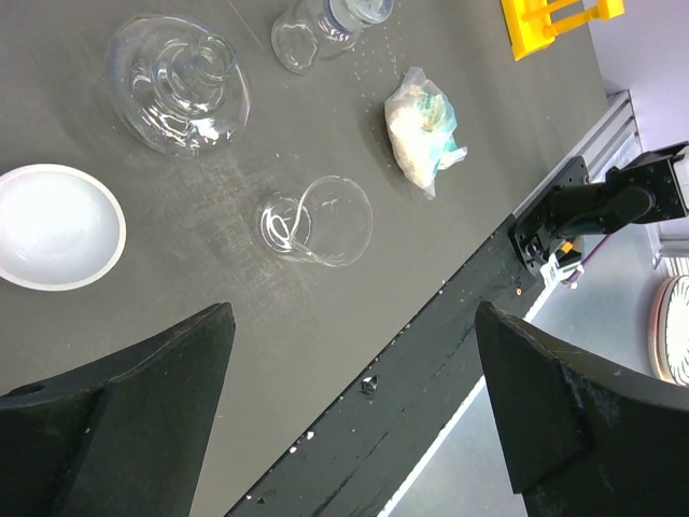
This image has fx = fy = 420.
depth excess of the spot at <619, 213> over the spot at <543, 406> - 349 mm
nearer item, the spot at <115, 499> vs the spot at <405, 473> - the spot at <115, 499>
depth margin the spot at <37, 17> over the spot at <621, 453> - 161 mm
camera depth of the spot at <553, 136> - 552 mm
